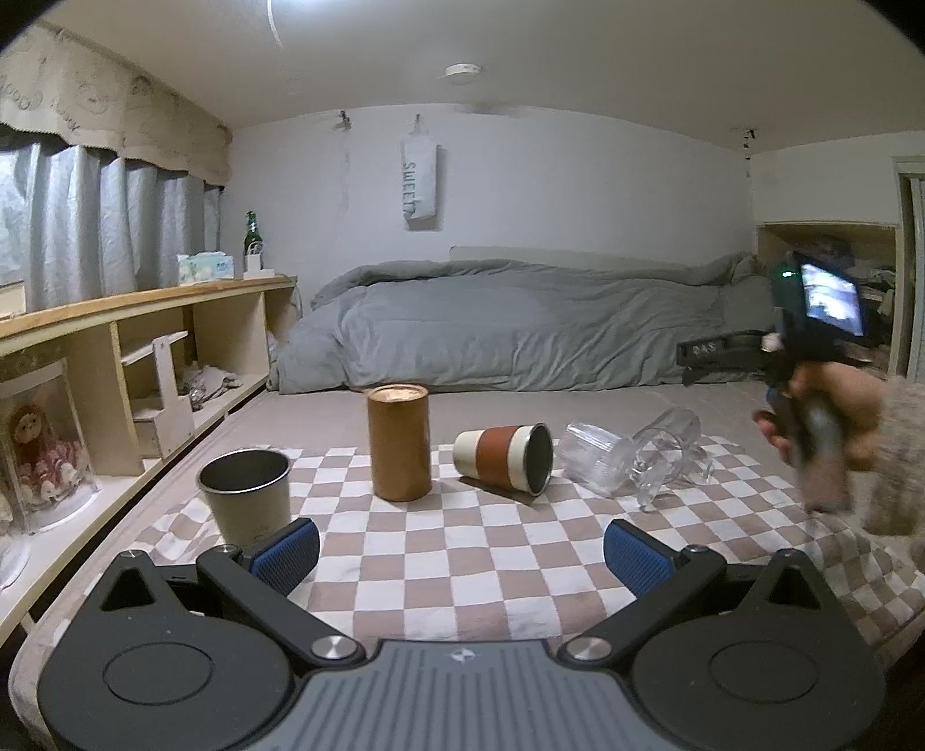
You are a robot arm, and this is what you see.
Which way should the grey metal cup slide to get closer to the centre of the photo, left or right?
right

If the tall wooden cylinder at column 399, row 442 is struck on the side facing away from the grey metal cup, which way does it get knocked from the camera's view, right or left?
left

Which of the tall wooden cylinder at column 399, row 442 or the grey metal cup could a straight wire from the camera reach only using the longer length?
the tall wooden cylinder

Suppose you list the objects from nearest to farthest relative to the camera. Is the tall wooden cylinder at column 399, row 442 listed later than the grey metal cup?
yes

